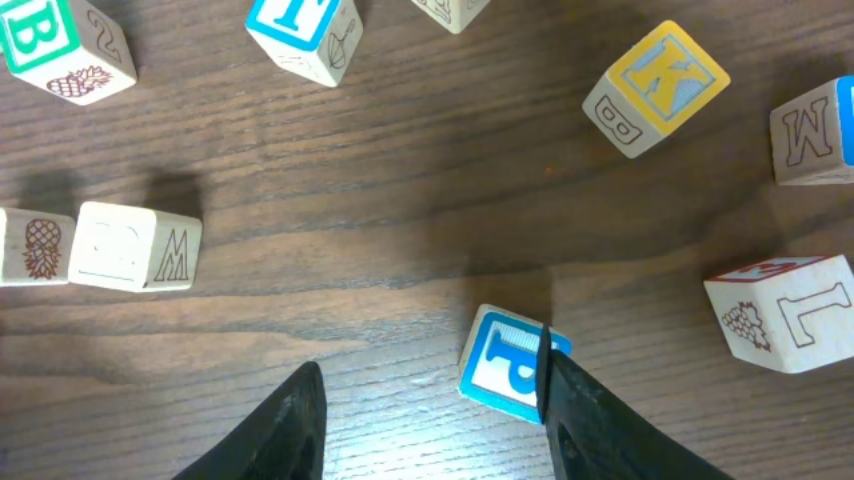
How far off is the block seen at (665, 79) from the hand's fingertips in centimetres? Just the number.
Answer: 12.9
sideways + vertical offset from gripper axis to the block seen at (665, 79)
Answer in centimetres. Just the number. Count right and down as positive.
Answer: (8.0, -6.0)
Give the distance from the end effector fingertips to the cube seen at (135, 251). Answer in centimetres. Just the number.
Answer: 12.2
